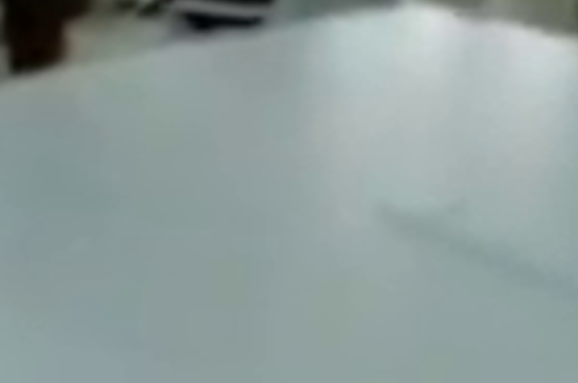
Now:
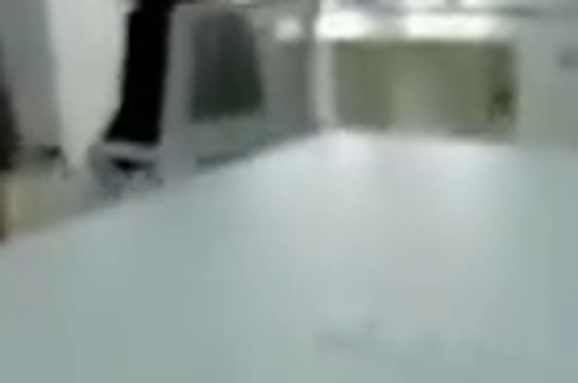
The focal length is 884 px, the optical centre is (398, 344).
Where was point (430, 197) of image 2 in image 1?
[516, 90]
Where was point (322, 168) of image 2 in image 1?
[402, 40]
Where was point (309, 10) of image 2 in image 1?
out of view
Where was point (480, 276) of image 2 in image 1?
[570, 182]
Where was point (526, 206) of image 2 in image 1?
out of view
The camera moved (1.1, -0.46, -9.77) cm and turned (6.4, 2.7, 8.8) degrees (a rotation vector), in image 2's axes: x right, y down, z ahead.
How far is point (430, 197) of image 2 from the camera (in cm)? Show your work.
Match in image 1: (516, 90)
Lens distortion: too large to triangulate
Estimated depth ≈ 93.6 cm
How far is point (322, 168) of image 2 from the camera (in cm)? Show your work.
Match in image 1: (402, 40)
Lens distortion: too large to triangulate
Estimated depth ≈ 108.1 cm
